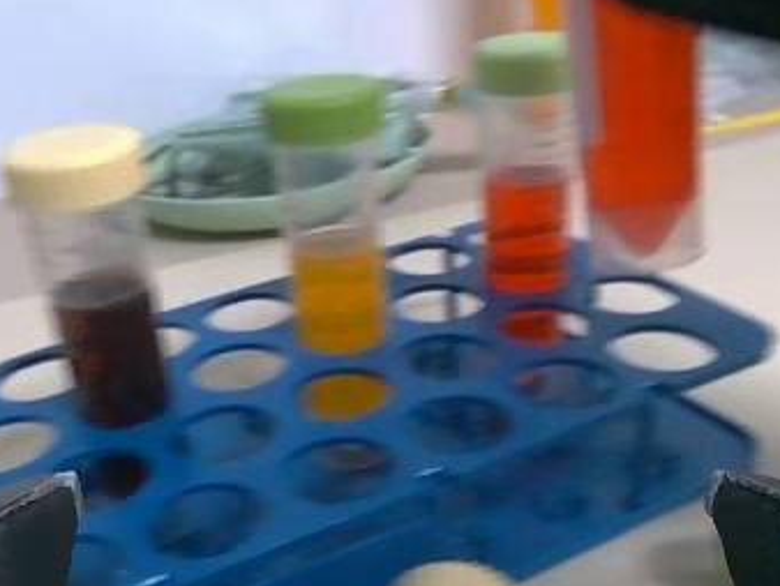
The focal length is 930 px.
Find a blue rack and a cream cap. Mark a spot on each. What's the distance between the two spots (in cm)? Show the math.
Blue rack: at (248, 527), depth ≈ 21.4 cm
Cream cap: at (72, 167), depth ≈ 21.3 cm
Difference in the image plane ≈ 9.2 cm
Depth difference = 21.4 − 21.3 = 0.1 cm
Total distance = √(difference in the image plane² + depth difference²) = √(9.2² + 0.1²) = 9.2 cm
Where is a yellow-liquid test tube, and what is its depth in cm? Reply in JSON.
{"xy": [324, 121], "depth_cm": 23.8}
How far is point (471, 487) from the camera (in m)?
0.228
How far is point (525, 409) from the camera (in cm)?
24.3
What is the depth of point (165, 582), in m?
0.197
